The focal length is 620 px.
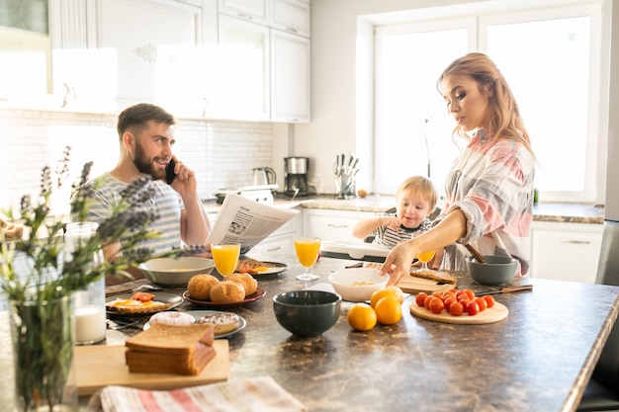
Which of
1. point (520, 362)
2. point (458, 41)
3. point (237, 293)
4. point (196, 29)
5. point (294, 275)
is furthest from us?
point (458, 41)

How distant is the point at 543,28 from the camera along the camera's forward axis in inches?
179

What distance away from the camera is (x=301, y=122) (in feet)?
17.1

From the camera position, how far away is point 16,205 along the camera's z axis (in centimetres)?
347

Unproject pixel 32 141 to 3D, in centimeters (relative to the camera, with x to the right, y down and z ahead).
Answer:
(-158, -37, 355)

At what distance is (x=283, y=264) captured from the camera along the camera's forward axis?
2211mm

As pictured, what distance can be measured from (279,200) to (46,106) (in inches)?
83.0

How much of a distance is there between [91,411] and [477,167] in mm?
1698

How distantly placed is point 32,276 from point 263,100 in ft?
13.0

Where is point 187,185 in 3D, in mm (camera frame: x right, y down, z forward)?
(-560, -95, 2857)

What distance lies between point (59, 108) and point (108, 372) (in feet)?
8.20

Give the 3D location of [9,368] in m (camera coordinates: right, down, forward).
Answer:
(-0.59, 0.32, 1.22)

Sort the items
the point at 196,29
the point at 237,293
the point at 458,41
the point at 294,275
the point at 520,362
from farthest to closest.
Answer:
the point at 458,41
the point at 196,29
the point at 294,275
the point at 237,293
the point at 520,362

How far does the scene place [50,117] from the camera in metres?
3.64

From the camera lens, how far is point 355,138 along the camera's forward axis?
5.11m

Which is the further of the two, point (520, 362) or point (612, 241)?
point (612, 241)

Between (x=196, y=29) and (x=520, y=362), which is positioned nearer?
(x=520, y=362)

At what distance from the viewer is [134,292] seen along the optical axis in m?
1.82

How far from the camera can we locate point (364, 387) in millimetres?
1115

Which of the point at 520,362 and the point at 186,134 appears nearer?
the point at 520,362

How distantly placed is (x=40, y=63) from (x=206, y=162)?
178cm

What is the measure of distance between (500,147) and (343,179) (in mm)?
2834

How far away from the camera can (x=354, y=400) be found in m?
1.06
